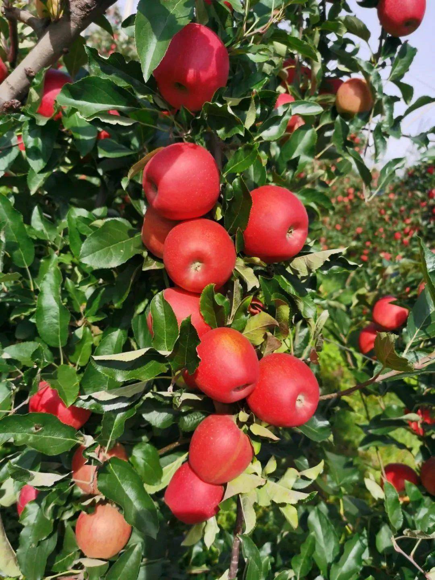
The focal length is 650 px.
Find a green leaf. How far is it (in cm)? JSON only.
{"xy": [96, 97], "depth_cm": 63.1}
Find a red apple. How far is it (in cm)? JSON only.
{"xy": [193, 68], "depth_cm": 61.0}
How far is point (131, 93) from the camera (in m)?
0.640
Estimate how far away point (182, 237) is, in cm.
62.2
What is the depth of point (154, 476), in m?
0.694
